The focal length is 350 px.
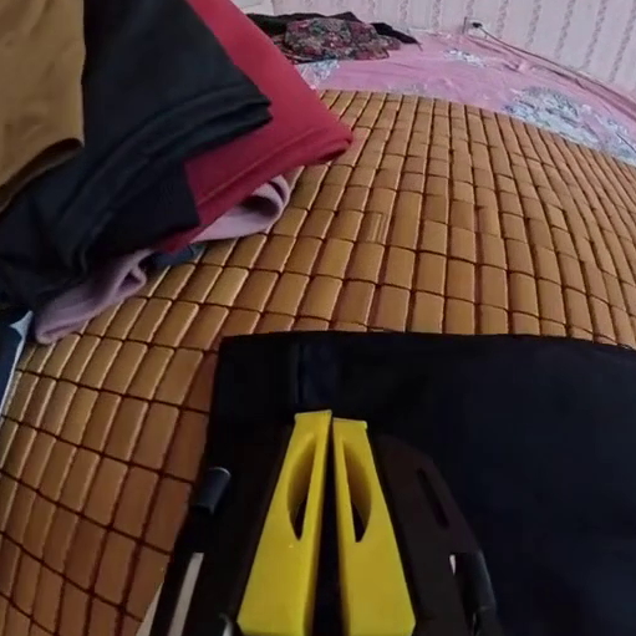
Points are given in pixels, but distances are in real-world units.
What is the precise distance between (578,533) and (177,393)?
250mm

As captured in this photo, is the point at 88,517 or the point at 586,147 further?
the point at 586,147

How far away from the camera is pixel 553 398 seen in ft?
0.58

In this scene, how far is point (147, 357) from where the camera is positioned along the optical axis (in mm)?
224

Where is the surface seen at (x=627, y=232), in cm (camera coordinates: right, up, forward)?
(34.5, 12.5, 30.6)

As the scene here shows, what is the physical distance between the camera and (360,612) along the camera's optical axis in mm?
49

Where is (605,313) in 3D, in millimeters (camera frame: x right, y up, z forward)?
(232, 19, 230)

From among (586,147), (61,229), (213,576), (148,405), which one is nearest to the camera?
(213,576)

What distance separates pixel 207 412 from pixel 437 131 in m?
0.44

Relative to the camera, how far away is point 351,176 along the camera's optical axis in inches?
13.72

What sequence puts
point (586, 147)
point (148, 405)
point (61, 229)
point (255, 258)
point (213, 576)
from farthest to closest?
point (586, 147) → point (255, 258) → point (148, 405) → point (61, 229) → point (213, 576)

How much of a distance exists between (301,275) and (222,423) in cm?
12.3

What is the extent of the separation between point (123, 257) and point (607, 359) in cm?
33.9

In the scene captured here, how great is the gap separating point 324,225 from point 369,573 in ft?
0.89

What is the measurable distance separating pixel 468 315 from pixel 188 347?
7.50 inches

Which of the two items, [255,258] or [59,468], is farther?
[255,258]

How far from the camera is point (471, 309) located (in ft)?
0.76

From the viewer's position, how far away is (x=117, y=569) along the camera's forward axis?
14.0 cm

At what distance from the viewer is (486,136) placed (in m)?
0.43

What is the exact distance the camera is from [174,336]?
233 millimetres

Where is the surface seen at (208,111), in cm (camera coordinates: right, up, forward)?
(-5.8, 11.4, 17.3)

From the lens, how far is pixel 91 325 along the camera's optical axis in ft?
0.82
